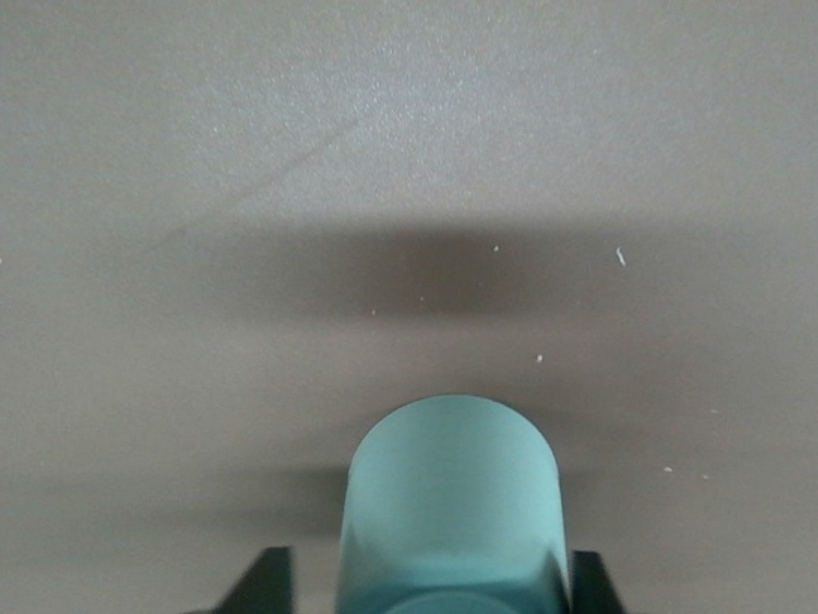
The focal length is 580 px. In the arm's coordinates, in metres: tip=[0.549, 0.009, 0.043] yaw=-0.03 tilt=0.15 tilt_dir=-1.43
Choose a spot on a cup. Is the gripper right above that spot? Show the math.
Cup: pixel (449, 496)
Going straight down, the gripper lands at: (436, 574)
Offset right in the image ≈ 0.004 m
Offset up in the image ≈ 0.028 m
Image right, in the arm's axes = (cos(yaw), sin(yaw)) = (cos(-0.03), sin(-0.03)) = (1.000, -0.030)
Image up, in the arm's axes = (-sin(yaw), cos(yaw)) = (0.030, 1.000)
Move = offset right · image right + offset up · image up = 0.004 · (1.000, -0.030) + 0.028 · (0.030, 1.000) = (0.005, 0.028) m
Target = tip + move = (0.549, 0.009) + (0.005, 0.028) = (0.554, 0.037) m
Length of the move = √(0.005² + 0.028²) = 0.028 m
Lined up (within 0.02 m)? 0.028 ≥ 0.02, so no
